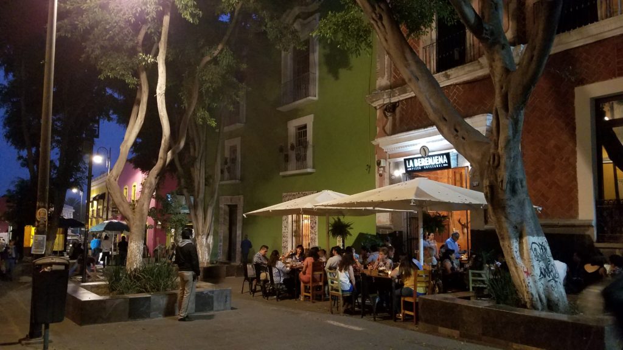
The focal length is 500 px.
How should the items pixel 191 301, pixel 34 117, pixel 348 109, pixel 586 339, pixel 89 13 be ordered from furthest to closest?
pixel 34 117 → pixel 348 109 → pixel 89 13 → pixel 191 301 → pixel 586 339

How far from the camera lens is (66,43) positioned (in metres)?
17.0

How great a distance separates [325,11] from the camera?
54.8ft

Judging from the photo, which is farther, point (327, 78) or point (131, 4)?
point (327, 78)

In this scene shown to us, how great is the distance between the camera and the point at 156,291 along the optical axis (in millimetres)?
9172

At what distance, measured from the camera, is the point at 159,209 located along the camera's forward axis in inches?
891

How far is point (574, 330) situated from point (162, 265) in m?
7.00

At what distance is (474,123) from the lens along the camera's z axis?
11.9 meters

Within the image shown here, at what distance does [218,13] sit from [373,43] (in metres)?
4.87

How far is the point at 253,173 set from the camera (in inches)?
812

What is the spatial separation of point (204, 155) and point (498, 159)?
13519 millimetres

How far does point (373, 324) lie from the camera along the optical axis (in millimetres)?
8320

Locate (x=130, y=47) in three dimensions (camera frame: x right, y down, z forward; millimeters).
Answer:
(-4354, -3080, 11953)

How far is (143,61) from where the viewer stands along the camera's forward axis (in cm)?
1160

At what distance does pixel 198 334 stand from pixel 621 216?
8.15 metres

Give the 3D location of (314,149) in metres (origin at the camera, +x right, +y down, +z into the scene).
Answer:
(0.10, -0.90, 17.28)

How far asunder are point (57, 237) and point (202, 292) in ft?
69.8

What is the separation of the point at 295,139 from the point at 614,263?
475 inches

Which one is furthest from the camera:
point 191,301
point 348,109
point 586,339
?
point 348,109

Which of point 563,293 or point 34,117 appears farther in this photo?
point 34,117

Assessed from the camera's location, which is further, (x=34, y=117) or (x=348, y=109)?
(x=34, y=117)

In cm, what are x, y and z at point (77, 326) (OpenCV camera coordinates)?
(-376, 244, 800)

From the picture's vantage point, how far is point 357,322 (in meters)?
8.50
